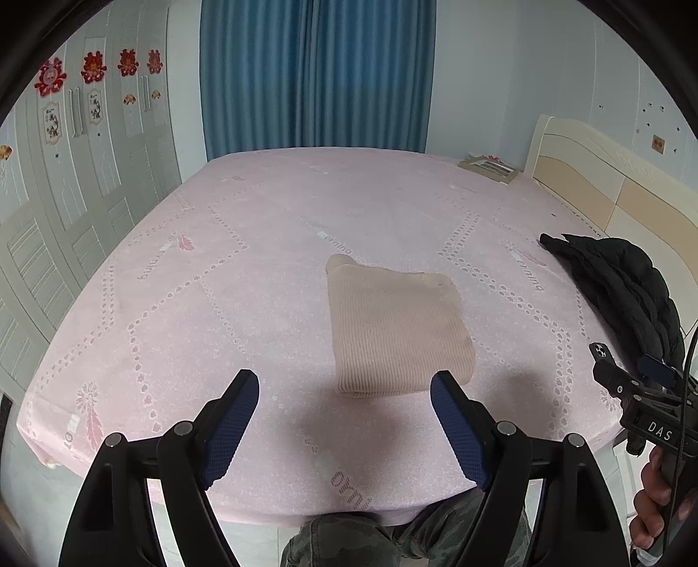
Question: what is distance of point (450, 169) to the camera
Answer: 50.4 inches

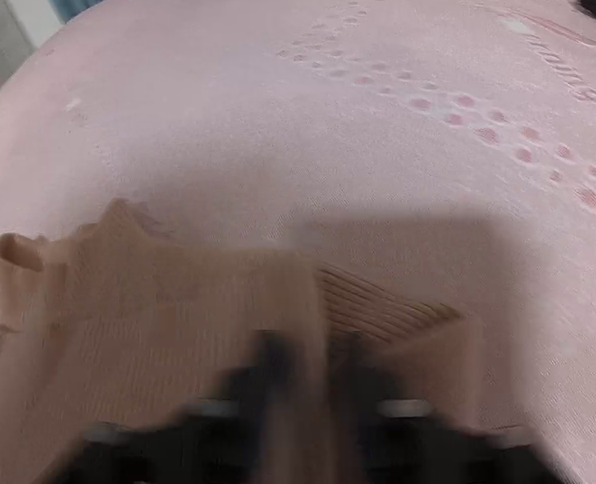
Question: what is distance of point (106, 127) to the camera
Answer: 11.4 inches

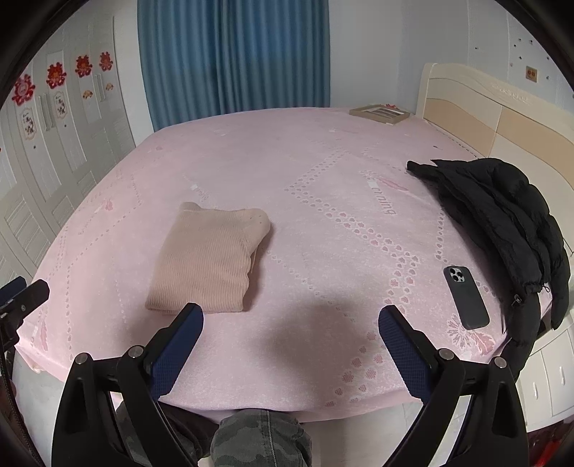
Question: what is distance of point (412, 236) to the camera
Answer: 19.1 inches

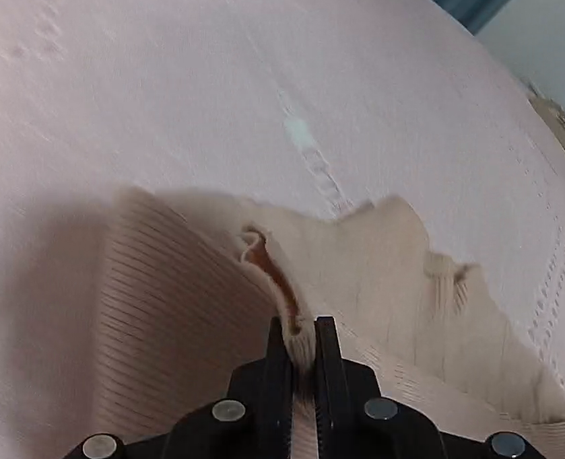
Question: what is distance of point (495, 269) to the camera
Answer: 15.2 inches

